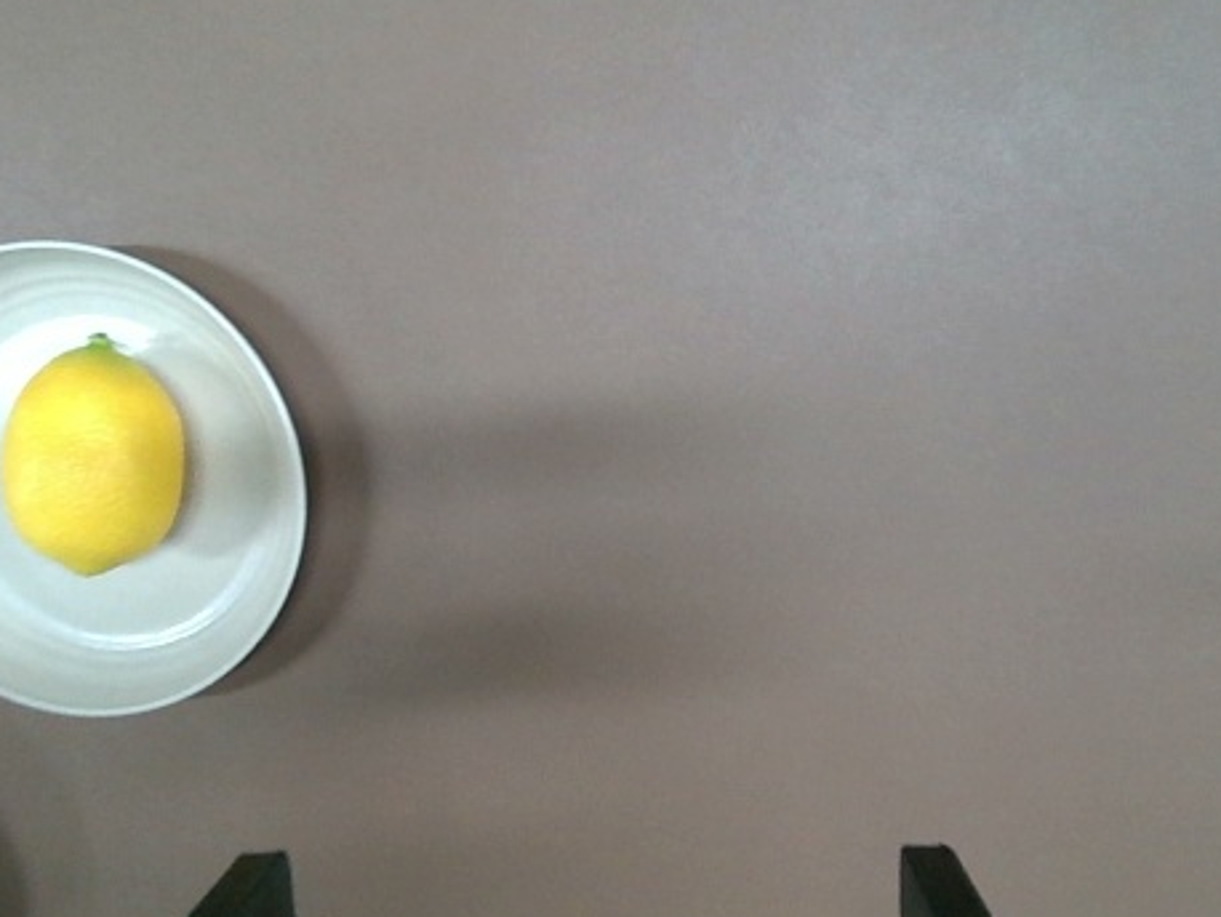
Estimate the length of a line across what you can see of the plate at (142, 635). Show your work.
Actual span: about 19.9 cm
Edge pixels: (70, 243), (70, 713)
Span in the image = 713 - 243 = 470 px
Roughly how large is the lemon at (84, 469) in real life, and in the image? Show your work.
Actual span: about 7.5 cm
Edge pixels: (20, 535), (165, 389)
Span in the image = sqrt((165 - 20)^2 + (535 - 389)^2) = 206 px
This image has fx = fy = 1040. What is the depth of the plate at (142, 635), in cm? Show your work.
Distance from the camera = focal length * actual span / span in the image = 1040 * 19.9 / 470 = 44.0 cm
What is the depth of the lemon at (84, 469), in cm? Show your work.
Distance from the camera = focal length * actual span / span in the image = 1040 * 7.5 / 206 = 37.9 cm
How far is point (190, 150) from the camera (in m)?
0.416
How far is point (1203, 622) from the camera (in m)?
0.428
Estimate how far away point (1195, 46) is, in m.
0.386
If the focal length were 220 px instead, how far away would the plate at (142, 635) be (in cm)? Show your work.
Distance from the camera = focal length * actual span / span in the image = 220 * 19.9 / 470 = 9.3 cm
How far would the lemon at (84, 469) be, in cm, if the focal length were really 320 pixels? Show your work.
Distance from the camera = focal length * actual span / span in the image = 320 * 7.5 / 206 = 11.7 cm
